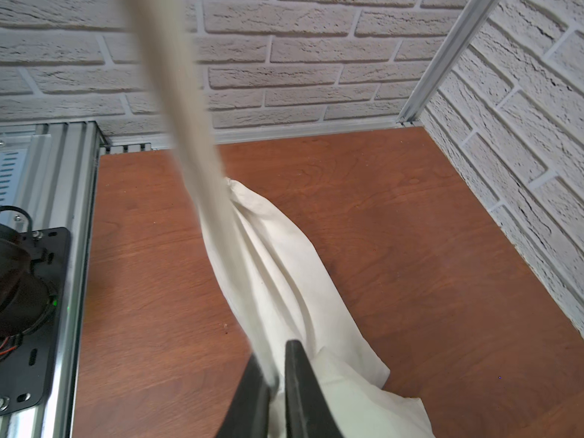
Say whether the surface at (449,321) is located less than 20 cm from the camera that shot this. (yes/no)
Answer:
no
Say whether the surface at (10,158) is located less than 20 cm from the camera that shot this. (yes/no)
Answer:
no
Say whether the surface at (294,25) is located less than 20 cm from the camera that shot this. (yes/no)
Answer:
no
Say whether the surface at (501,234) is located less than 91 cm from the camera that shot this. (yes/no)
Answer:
yes
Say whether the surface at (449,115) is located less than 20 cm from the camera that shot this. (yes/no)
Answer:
no
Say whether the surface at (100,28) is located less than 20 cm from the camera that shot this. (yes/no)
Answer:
no
